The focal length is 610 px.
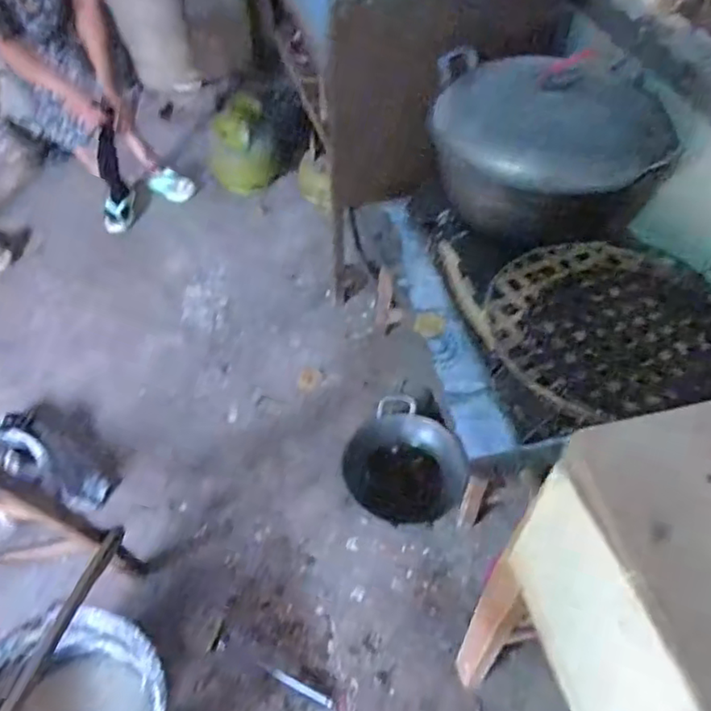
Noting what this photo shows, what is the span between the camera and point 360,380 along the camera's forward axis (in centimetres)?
190.7

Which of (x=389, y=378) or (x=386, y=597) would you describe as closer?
(x=386, y=597)

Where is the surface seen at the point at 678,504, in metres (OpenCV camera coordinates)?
(0.296, 0.136, 0.558)

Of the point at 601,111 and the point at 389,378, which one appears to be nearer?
the point at 601,111

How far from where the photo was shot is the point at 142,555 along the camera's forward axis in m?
1.537

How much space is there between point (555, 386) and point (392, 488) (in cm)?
63.2

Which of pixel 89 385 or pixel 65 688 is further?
pixel 89 385

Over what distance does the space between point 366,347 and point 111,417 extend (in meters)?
0.837

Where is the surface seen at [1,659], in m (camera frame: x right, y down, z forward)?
(-0.721, 0.618, 1.239)

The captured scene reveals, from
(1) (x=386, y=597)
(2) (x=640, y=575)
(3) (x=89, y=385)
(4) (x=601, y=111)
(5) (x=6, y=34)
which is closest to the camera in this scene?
(2) (x=640, y=575)

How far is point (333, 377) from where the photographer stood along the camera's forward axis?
1.873 m

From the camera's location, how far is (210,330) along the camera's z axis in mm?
1961

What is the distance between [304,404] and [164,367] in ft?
1.544

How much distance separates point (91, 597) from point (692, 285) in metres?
1.436

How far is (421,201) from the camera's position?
1.491 metres

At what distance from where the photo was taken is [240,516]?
5.177 feet

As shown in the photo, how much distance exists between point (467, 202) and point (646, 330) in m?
0.418

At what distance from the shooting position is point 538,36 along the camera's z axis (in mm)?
1529

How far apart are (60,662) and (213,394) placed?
0.754 metres

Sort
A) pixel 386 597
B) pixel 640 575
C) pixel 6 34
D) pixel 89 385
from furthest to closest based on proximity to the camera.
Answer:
1. pixel 89 385
2. pixel 6 34
3. pixel 386 597
4. pixel 640 575

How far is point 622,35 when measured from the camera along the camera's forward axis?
145.4cm

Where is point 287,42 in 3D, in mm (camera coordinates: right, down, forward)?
(-238, -1094, 2128)

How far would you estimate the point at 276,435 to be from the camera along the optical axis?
5.649ft
